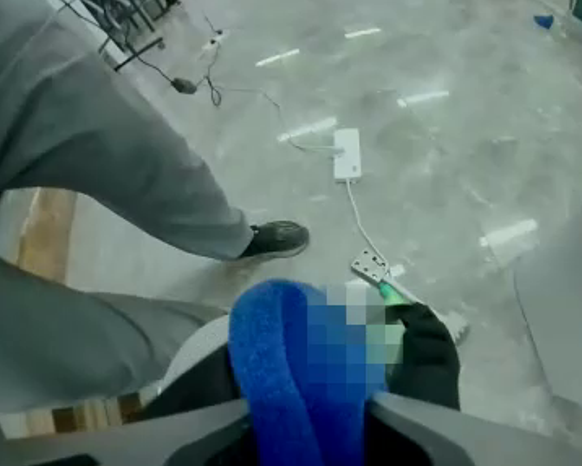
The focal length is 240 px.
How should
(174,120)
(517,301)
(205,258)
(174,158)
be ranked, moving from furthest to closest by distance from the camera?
(174,120)
(205,258)
(517,301)
(174,158)

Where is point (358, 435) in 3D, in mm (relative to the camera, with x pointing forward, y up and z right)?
(69, -75, 24)

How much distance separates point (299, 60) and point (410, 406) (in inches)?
62.49

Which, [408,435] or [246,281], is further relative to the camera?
[246,281]

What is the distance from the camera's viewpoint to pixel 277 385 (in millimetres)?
71

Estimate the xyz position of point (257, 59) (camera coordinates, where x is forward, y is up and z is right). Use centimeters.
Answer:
(138.6, 106.6, -22.0)

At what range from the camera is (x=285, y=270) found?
807 mm

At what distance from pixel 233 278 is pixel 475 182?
93.3 centimetres

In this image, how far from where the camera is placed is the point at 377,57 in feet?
3.745

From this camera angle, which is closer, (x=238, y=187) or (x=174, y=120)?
(x=238, y=187)

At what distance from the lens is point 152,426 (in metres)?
0.059

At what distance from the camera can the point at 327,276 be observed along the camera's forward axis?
0.763m

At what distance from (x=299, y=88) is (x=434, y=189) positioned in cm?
82.3

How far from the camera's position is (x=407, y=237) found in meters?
0.744

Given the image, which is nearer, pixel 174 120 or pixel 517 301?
pixel 517 301

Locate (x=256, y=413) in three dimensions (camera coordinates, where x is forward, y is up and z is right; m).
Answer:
(0.068, -0.059, -0.013)

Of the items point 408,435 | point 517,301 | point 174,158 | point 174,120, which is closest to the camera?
point 408,435

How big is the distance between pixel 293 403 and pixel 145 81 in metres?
2.384

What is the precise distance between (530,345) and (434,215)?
1.748 ft

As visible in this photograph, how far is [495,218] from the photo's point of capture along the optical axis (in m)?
0.683

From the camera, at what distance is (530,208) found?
65.3cm

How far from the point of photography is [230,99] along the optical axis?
1274 millimetres

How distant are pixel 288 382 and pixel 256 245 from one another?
0.704 metres
